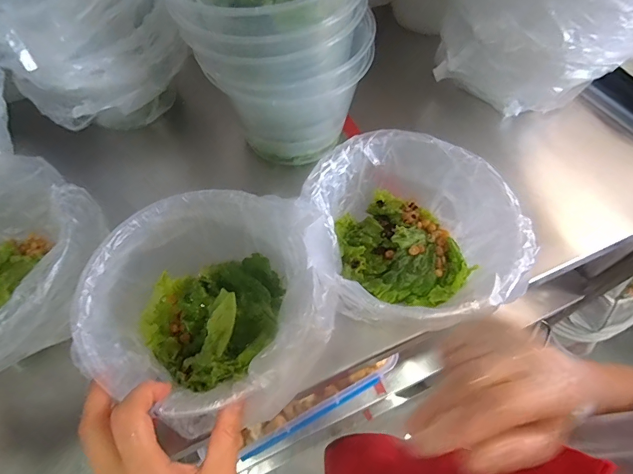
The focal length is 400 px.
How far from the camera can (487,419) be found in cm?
20.1

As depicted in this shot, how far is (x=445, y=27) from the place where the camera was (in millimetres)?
446

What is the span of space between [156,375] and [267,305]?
97mm

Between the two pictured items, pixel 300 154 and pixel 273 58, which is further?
pixel 300 154

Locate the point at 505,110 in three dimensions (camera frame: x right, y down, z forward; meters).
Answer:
(0.233, -0.156, 0.493)

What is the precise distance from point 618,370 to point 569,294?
0.658 metres

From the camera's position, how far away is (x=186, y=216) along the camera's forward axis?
1.122 feet

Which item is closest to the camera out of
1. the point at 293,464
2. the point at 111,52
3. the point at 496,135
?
the point at 111,52

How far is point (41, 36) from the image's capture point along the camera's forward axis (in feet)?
1.102

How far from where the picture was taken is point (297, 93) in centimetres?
35.4

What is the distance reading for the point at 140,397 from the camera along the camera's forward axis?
0.237m

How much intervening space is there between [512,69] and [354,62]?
0.178 meters

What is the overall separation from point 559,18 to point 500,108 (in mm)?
144

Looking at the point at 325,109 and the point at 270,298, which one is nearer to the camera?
the point at 270,298

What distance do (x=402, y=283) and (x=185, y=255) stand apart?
200 mm

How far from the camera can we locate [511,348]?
230 millimetres

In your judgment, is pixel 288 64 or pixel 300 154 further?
pixel 300 154

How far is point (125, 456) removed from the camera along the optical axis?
8.69 inches

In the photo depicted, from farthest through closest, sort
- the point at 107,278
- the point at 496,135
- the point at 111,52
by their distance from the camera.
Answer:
1. the point at 496,135
2. the point at 111,52
3. the point at 107,278

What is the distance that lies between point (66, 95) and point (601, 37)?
52.3 centimetres

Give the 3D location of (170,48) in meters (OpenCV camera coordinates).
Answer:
(-0.152, -0.197, 0.418)

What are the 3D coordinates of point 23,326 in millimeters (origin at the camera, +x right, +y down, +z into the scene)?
(-207, 63, 282)

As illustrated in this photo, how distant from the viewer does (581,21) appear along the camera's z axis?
0.360 meters
